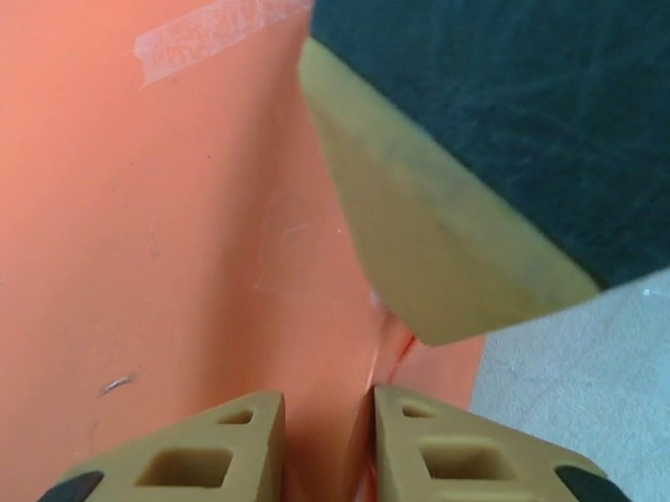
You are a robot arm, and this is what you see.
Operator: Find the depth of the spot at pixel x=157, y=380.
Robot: About 4.6 inches
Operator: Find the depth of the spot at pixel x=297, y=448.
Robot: About 3.5 inches
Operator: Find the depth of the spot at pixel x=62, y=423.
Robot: About 4.9 inches
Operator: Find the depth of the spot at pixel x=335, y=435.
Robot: About 3.4 inches
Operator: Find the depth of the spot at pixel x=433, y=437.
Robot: About 2.9 inches
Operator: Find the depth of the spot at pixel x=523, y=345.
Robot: About 5.7 inches
